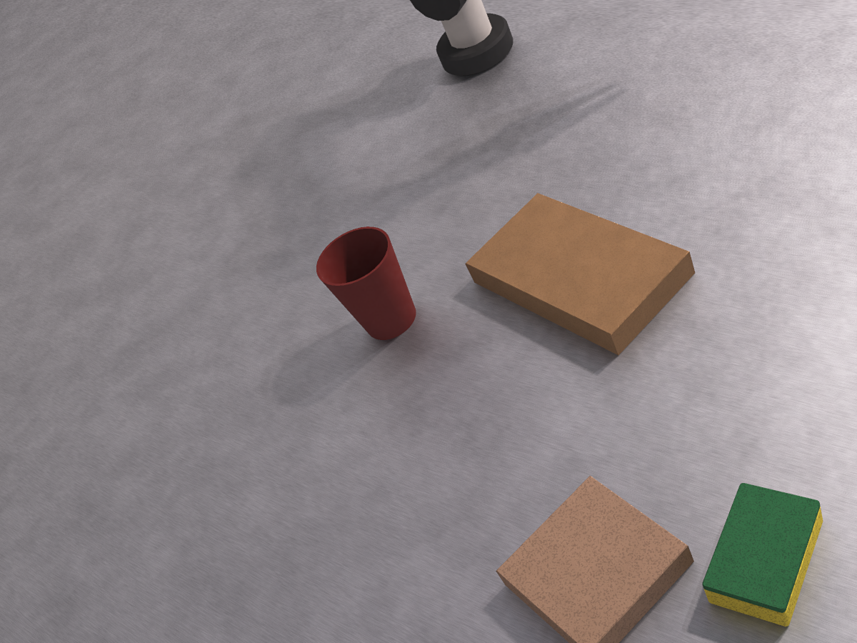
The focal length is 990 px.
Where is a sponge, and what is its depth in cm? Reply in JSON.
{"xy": [763, 553], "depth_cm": 78.7}
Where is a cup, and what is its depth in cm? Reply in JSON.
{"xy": [373, 291], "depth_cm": 109.2}
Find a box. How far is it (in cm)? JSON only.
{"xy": [581, 271], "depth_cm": 106.6}
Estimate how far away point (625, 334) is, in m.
1.008
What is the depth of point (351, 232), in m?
1.137
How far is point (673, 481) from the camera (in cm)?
89.4
